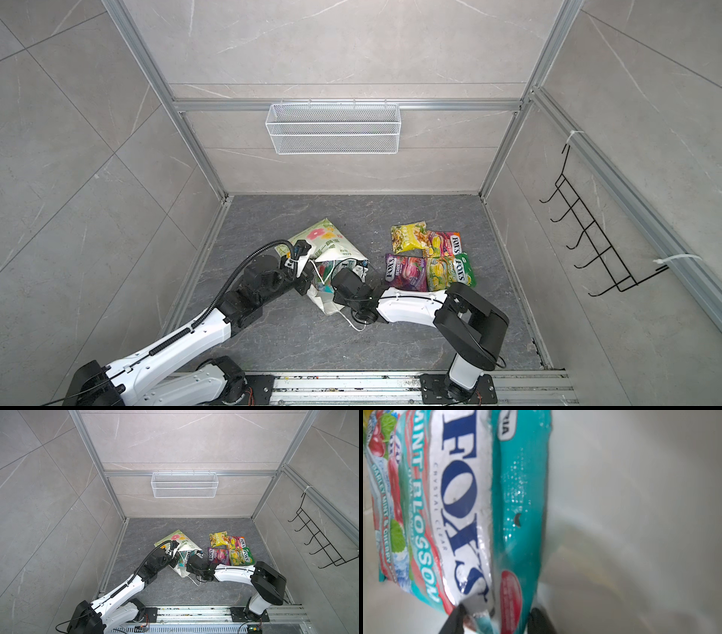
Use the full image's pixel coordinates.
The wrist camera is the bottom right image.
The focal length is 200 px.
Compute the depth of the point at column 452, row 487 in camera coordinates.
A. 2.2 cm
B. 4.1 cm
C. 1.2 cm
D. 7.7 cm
D.
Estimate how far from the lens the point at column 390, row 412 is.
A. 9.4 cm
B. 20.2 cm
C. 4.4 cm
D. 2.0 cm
A.
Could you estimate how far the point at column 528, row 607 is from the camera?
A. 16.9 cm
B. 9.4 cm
B.
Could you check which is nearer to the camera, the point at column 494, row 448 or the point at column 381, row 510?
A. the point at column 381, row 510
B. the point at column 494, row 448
B.
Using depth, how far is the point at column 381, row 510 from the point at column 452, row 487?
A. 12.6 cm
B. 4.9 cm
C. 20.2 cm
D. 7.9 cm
D.
